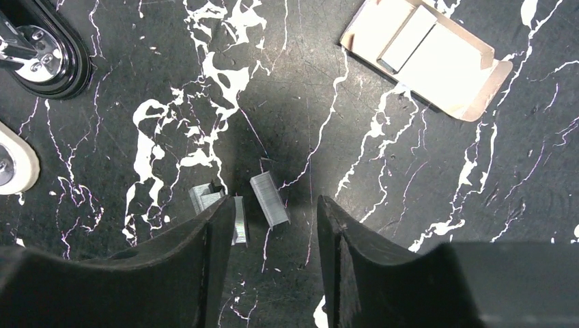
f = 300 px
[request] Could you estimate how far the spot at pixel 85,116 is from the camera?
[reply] 0.173 metres.
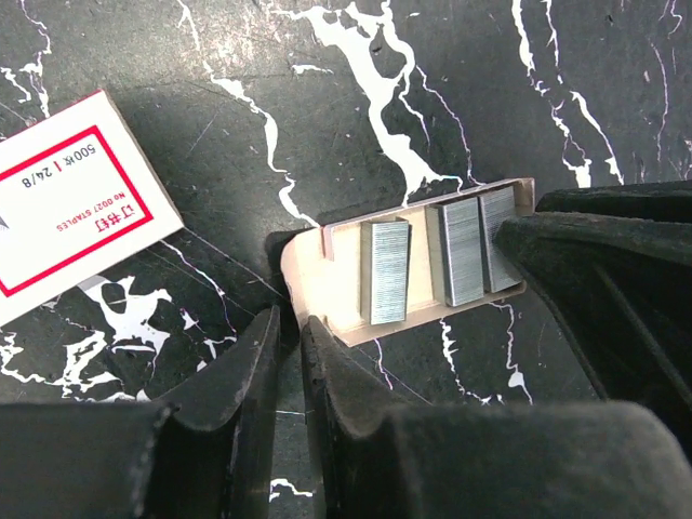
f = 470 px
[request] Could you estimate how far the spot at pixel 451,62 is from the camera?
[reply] 0.148 metres.
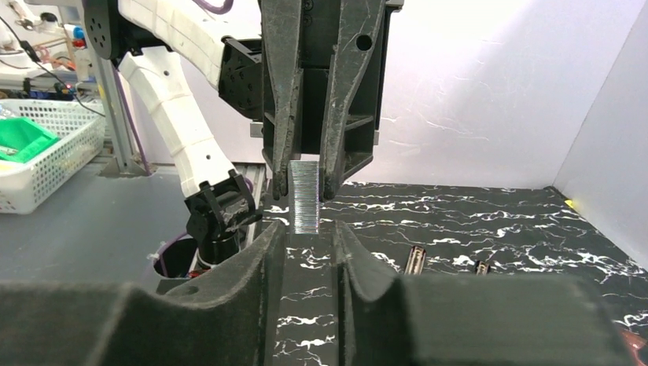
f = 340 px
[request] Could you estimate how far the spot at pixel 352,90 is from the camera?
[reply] 0.156 metres.
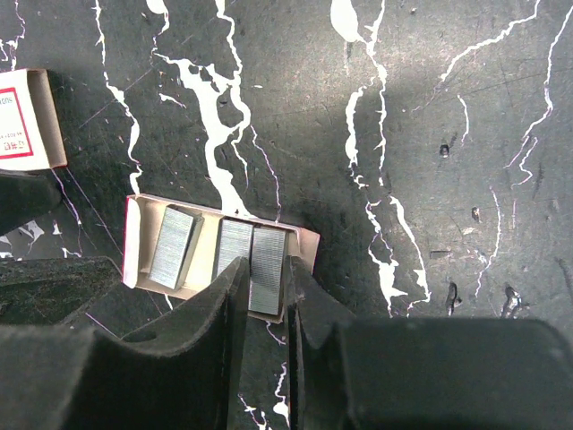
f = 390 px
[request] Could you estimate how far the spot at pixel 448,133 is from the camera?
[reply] 0.135 metres.
